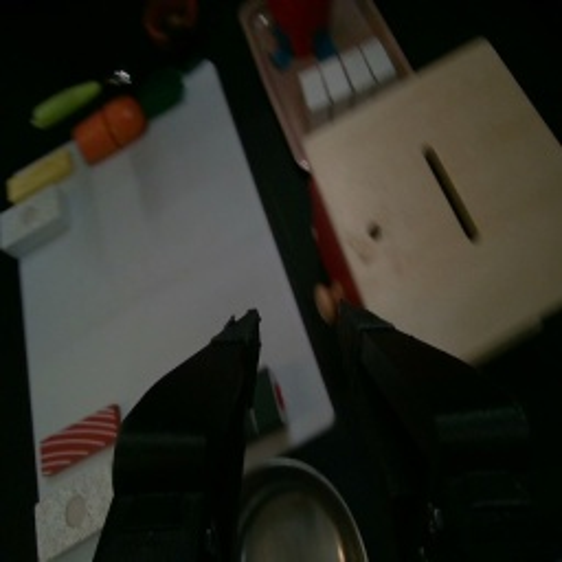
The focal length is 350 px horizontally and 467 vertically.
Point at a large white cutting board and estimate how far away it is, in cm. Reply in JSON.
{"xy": [167, 238], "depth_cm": 35.9}
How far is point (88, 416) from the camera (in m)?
0.317
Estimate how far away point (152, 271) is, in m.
0.351
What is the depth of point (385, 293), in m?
0.201
